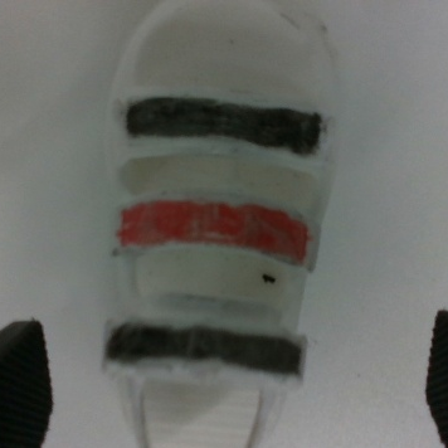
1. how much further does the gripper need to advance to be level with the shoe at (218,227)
0.7 centimetres
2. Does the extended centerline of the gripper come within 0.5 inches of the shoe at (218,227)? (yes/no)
No
